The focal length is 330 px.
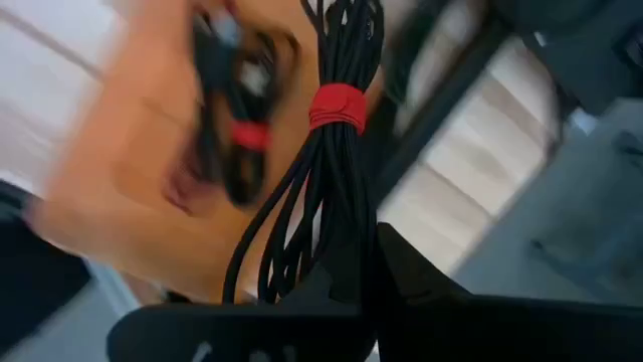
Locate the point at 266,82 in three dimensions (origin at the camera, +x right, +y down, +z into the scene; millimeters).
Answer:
(-44, -74, 243)

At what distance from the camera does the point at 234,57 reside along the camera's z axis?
0.235 metres

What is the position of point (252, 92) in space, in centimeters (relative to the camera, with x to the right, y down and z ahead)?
(-5.4, -6.7, 24.2)

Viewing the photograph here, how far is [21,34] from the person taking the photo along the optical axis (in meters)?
0.229

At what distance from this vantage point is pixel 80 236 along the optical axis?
0.274m

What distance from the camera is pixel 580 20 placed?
245mm

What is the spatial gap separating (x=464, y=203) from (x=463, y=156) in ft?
0.160

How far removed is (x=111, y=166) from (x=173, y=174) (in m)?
0.049

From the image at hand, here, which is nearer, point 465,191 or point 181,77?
point 181,77

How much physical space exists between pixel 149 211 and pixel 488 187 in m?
0.315

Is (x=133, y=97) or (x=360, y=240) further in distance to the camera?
(x=133, y=97)

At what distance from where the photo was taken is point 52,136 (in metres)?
0.251

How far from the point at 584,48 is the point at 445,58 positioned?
0.365 feet

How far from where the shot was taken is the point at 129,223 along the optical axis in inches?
10.92

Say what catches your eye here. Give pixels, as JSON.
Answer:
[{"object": "red tie", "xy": [339, 106]}]

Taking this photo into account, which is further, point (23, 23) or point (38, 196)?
point (38, 196)

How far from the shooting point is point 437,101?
0.858 feet

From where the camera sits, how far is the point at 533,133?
0.977 feet
